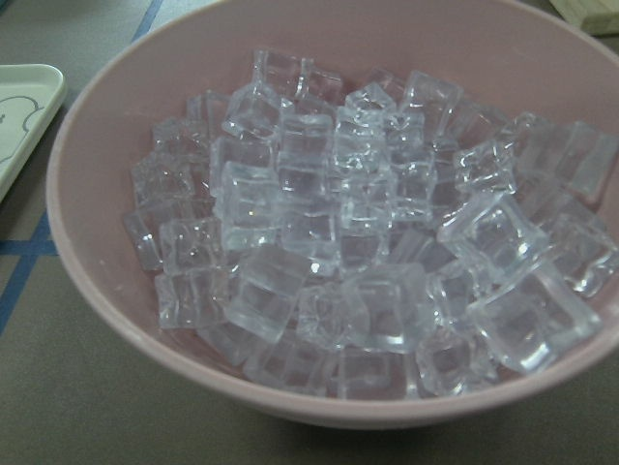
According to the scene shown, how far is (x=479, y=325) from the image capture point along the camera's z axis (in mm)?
134

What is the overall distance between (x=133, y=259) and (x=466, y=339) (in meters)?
0.12

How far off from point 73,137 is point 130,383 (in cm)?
10.7

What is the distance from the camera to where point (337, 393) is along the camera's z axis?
0.458 ft

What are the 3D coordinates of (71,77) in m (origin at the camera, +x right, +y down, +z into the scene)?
(-0.184, -0.121, 0.345)

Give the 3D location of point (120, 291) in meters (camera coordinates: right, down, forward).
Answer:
(-0.059, 0.017, 0.140)

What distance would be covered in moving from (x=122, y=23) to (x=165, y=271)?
32.7cm

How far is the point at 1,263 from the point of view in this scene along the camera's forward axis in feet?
0.79

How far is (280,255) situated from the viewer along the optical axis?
0.16 metres

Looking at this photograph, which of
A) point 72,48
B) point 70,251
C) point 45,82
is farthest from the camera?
point 72,48

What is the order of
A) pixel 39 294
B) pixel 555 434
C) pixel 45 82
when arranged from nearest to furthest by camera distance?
pixel 555 434 → pixel 39 294 → pixel 45 82

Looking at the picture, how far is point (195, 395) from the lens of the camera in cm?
19.2

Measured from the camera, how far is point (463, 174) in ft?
0.61

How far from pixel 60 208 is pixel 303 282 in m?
0.08

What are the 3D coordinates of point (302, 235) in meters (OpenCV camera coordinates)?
(-0.003, 0.000, 0.167)

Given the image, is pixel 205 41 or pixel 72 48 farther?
pixel 72 48

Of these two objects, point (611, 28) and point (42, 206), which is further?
point (611, 28)

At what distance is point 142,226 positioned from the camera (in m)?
0.17

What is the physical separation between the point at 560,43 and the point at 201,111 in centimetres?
15.3

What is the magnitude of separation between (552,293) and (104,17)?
430 mm

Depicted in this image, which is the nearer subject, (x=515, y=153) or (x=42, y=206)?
(x=515, y=153)

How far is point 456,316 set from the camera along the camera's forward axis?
0.467 feet

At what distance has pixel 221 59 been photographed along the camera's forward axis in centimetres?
21.2
